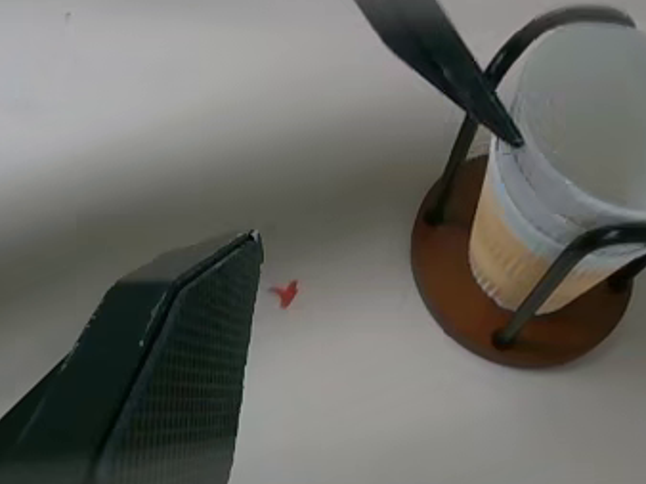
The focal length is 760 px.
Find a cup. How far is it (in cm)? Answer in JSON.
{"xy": [645, 96], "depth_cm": 25.7}
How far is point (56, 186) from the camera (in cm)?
32.6
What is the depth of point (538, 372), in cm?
32.5
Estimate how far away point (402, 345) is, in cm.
32.0
